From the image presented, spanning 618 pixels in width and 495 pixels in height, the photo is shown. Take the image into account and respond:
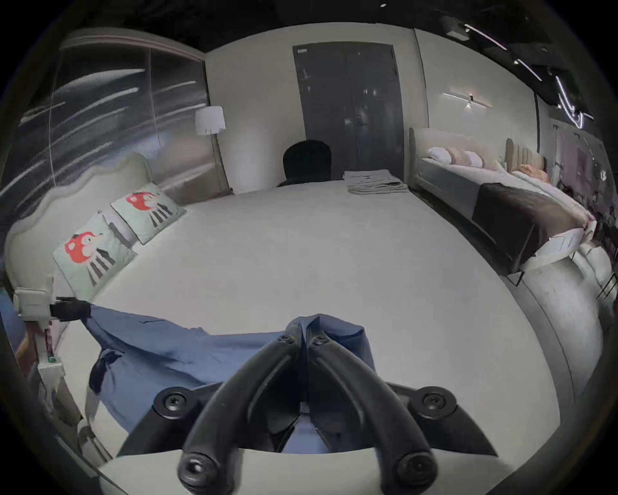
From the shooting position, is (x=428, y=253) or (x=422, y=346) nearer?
(x=422, y=346)

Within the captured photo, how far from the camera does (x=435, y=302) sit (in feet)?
0.958

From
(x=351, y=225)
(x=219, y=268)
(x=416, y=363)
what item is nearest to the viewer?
(x=416, y=363)

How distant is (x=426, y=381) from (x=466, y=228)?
5.887 feet

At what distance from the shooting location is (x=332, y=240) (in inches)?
20.71

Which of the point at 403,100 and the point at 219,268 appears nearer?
the point at 219,268

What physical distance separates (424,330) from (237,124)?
2.977 metres

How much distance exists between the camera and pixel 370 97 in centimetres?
188.1

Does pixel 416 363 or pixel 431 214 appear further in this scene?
pixel 431 214

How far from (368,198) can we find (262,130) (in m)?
2.234

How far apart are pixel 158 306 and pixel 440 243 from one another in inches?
31.87

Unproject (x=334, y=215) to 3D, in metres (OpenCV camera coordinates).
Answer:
(0.095, -0.123, 0.671)

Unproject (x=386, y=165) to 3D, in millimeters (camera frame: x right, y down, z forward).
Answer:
(1164, -1257, 2428)

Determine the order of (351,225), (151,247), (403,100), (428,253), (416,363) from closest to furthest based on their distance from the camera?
(416,363) → (428,253) → (351,225) → (151,247) → (403,100)

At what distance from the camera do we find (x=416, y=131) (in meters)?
1.931

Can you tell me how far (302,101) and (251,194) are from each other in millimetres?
1883

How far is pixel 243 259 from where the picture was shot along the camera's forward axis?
19.91 inches

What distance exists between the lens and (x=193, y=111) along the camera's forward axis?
167.3cm

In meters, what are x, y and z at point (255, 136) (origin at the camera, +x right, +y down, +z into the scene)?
(-0.767, -1.614, 2.247)

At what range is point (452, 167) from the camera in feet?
4.990

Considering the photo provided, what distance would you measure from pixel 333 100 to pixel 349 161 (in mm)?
944

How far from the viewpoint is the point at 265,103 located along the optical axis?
1996 millimetres

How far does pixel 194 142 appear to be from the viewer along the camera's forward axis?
1.820 meters
